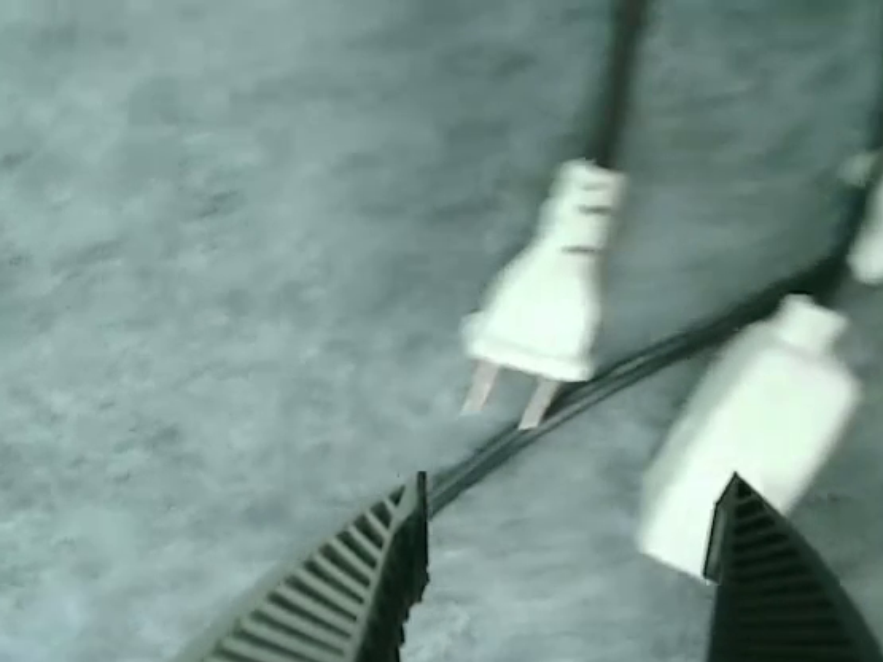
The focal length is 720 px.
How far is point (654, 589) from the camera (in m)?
0.19
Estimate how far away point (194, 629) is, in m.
0.18
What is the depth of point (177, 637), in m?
0.18
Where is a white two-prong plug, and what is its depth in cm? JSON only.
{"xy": [535, 322], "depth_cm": 13.9}
